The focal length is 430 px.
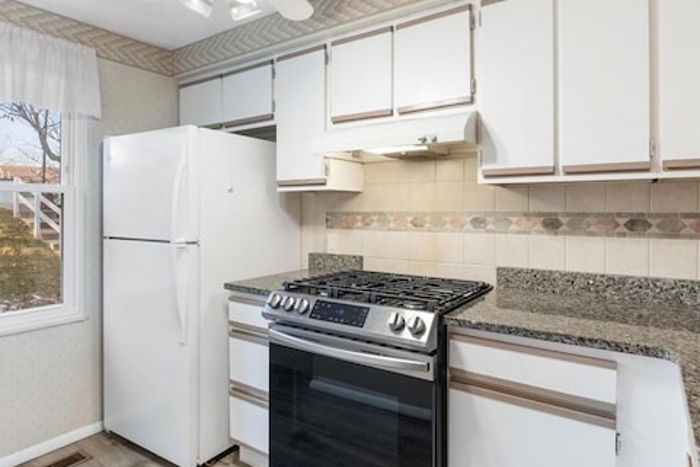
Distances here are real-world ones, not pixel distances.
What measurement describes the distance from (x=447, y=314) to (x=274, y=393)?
3.00ft

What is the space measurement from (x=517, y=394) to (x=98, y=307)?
243cm

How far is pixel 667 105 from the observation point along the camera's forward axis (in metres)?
1.37

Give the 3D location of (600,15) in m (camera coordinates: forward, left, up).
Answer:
(1.47, -0.92, 0.80)

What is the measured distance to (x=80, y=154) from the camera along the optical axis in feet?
8.61

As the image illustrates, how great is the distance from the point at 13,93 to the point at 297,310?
6.01 feet

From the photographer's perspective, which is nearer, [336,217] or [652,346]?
[652,346]

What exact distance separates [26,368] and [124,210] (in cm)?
97

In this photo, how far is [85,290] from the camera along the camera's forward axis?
2.67 meters

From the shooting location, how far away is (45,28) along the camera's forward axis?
2.39 metres

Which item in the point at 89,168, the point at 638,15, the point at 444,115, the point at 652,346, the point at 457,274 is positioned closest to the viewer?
the point at 652,346

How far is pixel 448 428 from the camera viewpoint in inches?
63.0

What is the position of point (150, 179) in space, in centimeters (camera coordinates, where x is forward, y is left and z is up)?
(228, 101, 28)

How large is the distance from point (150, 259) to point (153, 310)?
0.26 m

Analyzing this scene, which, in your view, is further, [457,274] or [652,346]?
[457,274]

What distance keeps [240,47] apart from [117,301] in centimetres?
161

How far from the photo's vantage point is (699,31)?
1295 mm

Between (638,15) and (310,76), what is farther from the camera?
(310,76)

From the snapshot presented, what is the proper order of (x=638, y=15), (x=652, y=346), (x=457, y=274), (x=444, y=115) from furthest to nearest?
(x=457, y=274) > (x=444, y=115) > (x=638, y=15) > (x=652, y=346)

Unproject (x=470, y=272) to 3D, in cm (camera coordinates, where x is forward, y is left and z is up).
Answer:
(216, -61, -19)

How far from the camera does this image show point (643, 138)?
1424mm

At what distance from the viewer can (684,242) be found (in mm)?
1614

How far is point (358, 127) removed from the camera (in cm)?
213
